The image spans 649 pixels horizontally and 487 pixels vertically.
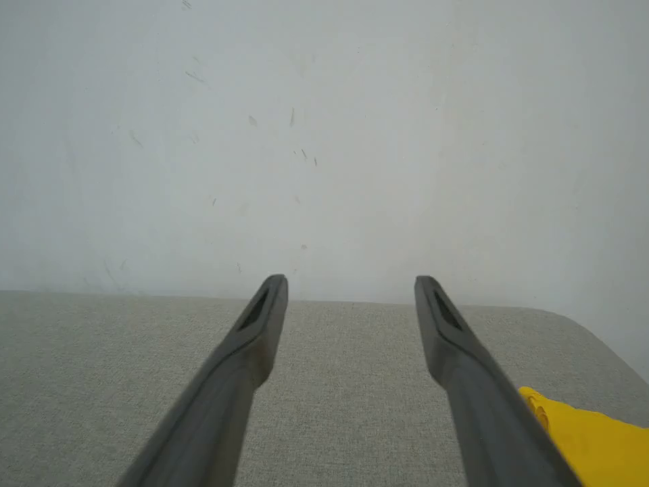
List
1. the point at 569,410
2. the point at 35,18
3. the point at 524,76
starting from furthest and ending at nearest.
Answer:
the point at 35,18 > the point at 524,76 > the point at 569,410

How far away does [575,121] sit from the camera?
0.472 metres

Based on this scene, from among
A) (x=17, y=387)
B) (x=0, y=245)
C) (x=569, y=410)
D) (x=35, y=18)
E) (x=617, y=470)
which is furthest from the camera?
(x=0, y=245)

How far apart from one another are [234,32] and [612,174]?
0.631m

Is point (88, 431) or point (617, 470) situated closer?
point (617, 470)

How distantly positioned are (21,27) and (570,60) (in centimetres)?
85.7

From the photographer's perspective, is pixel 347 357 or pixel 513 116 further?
pixel 513 116

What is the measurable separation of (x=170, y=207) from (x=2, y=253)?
388mm

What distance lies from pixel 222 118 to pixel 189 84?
0.070 metres

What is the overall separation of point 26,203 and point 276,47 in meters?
0.547

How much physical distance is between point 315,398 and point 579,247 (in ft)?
1.682

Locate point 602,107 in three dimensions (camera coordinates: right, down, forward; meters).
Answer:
(0.421, -0.207, 0.461)

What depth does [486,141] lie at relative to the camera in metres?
0.499

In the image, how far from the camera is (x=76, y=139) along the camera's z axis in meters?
0.591

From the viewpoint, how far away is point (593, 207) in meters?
0.505

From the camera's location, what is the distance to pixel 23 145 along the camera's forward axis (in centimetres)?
60.7

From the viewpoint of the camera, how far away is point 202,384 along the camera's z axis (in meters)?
0.071

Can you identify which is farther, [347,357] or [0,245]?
[0,245]

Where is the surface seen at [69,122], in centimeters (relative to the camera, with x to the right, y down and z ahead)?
(-42.8, -20.4, 58.2)

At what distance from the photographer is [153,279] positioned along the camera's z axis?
2.172 ft

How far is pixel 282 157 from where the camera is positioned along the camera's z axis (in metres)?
0.551

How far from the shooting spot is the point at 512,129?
489 mm

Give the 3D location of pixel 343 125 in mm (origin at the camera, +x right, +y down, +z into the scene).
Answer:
(29, -185, 522)
